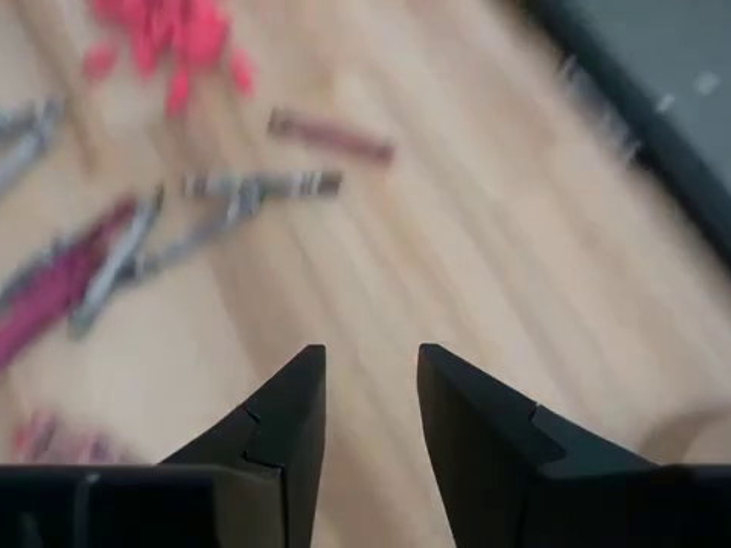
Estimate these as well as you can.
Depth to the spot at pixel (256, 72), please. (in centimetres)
Approximately 31.2 cm.
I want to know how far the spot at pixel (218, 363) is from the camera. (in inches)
About 9.7 in.
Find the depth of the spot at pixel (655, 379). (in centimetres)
Around 28.2 cm.
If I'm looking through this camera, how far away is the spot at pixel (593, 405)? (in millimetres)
Somewhere near 271 mm.
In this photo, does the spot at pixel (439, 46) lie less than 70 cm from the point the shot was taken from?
Yes
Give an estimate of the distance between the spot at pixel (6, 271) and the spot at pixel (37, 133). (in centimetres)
I'd say 8.6 cm.
